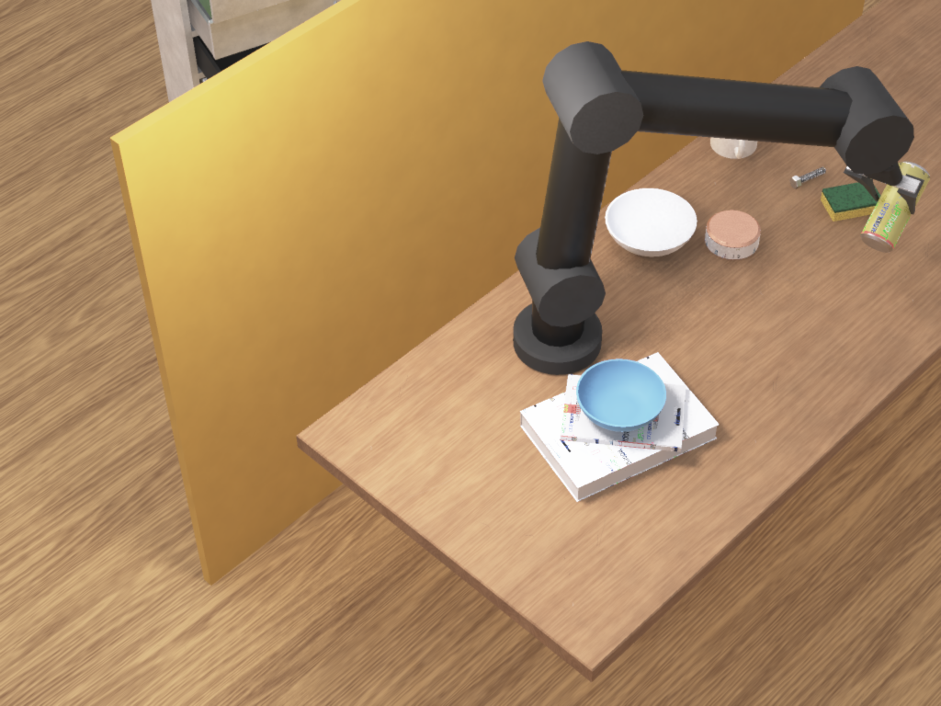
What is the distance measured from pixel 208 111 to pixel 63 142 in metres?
1.603

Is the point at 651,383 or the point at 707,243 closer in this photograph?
the point at 651,383

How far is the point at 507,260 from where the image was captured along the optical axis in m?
3.328

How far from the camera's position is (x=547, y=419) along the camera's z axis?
2499 millimetres

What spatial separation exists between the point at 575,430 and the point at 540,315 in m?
0.172

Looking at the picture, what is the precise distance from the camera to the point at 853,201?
2809 mm

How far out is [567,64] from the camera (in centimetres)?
228.8

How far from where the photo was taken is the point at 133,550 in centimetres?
321.3

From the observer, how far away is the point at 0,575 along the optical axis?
10.425 feet

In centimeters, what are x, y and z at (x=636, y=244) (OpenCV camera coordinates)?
(26.3, -17.3, 278.0)

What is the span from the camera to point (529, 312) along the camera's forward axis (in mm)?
2638

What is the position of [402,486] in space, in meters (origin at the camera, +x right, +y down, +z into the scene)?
(-0.096, 0.188, 2.460)

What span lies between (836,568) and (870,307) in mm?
667

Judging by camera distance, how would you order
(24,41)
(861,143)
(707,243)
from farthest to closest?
1. (24,41)
2. (707,243)
3. (861,143)

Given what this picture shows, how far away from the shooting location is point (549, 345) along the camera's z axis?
101.96 inches

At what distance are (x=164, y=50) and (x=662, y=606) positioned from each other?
2116mm

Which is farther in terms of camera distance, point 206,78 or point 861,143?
point 206,78
